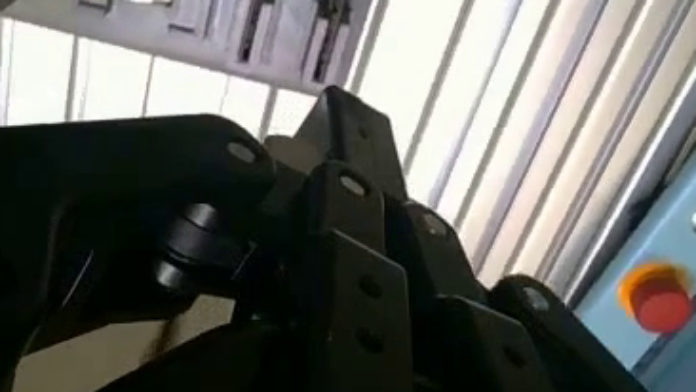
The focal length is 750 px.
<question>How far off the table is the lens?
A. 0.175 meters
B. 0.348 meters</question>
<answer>B.</answer>
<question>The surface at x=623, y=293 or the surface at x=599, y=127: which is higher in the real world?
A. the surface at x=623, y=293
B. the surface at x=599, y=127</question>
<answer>A.</answer>
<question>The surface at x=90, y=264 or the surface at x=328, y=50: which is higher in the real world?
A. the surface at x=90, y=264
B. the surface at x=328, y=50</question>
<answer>A.</answer>
